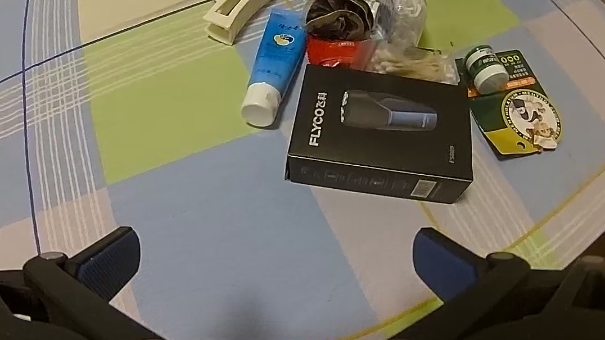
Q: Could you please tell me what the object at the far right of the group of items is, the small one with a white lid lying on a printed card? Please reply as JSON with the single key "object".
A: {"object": "small bottle"}
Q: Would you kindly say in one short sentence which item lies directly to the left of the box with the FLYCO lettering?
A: A tube with a white cap lies to the left of the FLYCO box.
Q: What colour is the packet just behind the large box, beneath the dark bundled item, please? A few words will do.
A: Bright red
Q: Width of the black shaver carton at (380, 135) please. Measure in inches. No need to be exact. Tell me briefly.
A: For the black shaver carton at (380, 135), the width is 3 in.
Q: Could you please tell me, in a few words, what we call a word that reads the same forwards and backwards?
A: A palindrome
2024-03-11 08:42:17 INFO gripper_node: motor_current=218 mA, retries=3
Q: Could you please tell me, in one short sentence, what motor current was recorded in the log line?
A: The recorded motor current was 218 mA.
